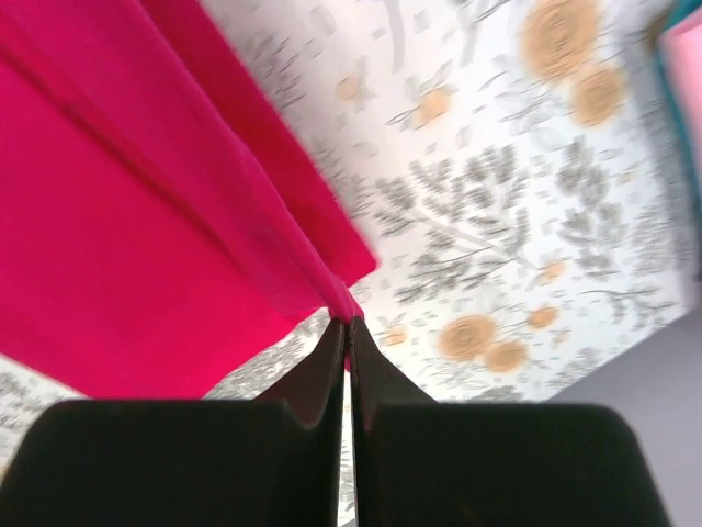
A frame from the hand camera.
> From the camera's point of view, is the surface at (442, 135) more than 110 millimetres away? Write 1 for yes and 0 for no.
1
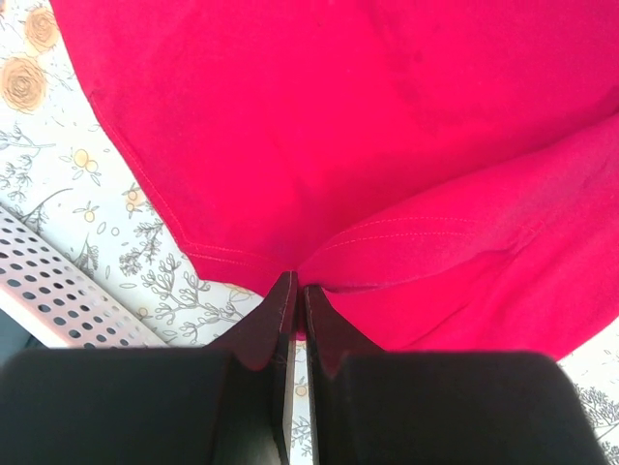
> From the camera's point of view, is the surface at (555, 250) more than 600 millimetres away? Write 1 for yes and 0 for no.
0
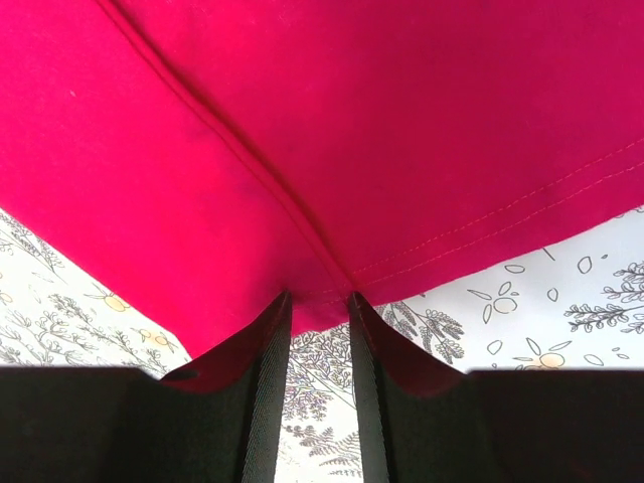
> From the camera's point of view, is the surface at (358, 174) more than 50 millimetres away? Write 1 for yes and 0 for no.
1
